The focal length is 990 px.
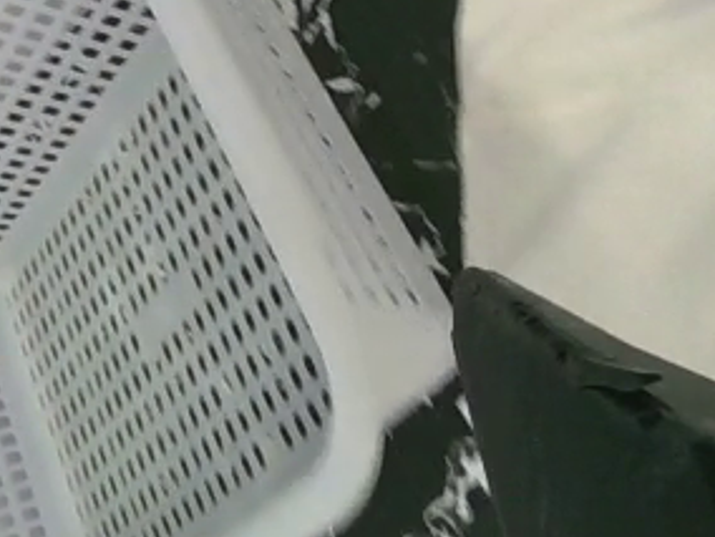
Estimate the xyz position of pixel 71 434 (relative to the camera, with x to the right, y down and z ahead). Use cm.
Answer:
(-14.9, 8.7, 50.6)

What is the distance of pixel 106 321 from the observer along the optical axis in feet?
1.570

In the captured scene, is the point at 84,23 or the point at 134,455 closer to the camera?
the point at 84,23

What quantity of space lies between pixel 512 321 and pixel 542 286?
0.189 meters

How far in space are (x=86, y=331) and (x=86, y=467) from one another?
7.1cm

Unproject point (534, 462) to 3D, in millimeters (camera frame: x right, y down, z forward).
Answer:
(20, 23, 125)

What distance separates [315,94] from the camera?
0.361 metres

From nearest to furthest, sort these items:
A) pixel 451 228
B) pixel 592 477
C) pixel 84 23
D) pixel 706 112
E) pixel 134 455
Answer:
pixel 592 477 < pixel 706 112 < pixel 451 228 < pixel 84 23 < pixel 134 455

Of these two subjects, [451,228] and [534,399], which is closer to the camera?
[534,399]

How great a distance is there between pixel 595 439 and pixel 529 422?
1.9 centimetres

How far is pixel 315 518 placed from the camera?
0.837 feet

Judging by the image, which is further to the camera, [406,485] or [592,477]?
[406,485]

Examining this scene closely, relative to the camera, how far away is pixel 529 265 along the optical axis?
0.320 metres

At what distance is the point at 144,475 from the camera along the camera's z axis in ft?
1.524

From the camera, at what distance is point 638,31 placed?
0.291 m

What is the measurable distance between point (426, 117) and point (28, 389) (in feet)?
0.978

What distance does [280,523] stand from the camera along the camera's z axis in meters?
0.262

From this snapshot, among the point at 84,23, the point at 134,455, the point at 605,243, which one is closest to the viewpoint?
the point at 605,243

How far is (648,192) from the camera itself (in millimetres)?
296

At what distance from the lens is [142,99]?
17.79 inches

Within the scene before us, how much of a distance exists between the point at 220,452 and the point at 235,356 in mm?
43

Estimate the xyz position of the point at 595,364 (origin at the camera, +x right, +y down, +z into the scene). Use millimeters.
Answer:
(24, 10, 110)

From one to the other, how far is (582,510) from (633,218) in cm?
20.0
